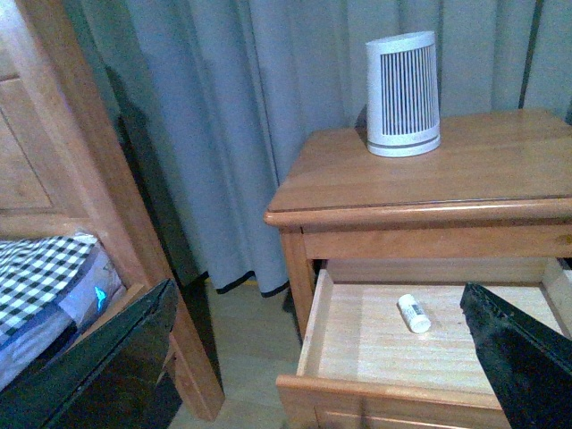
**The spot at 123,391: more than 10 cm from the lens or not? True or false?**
False.

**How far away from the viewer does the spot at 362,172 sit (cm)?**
59.1

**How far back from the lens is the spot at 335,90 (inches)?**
31.7

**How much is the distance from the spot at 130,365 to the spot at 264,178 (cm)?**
84.9

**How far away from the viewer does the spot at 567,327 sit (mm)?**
482

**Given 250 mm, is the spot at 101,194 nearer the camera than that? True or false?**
False.

